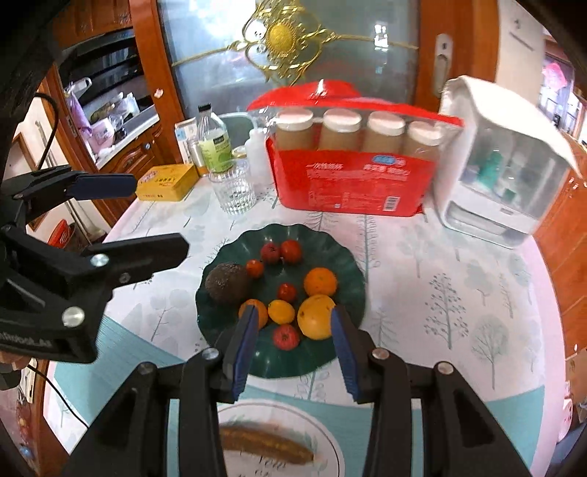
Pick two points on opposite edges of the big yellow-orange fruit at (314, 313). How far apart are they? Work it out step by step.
Actual size ≈ 5.6 cm
Endpoints: (311, 339), (318, 293)
Size in the image = √((318 - 311)² + (339 - 293)²) = 47 px
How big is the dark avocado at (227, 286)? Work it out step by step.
Actual size ≈ 6.0 cm
Endpoints: (223, 305), (234, 262)
Size in the image = √((234 - 223)² + (305 - 262)²) = 44 px
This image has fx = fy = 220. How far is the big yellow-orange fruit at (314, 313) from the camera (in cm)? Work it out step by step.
Depth = focal length × actual size / size in the image = 220 × 5.6 / 47 = 26.2 cm
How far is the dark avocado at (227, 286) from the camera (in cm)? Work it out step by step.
Depth = focal length × actual size / size in the image = 220 × 6.0 / 44 = 30.0 cm
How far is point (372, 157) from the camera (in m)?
0.298
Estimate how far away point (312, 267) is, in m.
0.342
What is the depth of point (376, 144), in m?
0.283
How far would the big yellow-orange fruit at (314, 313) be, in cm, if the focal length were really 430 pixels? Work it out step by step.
Depth = focal length × actual size / size in the image = 430 × 5.6 / 47 = 51.2 cm
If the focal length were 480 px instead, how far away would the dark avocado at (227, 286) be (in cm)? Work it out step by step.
Depth = focal length × actual size / size in the image = 480 × 6.0 / 44 = 65.5 cm
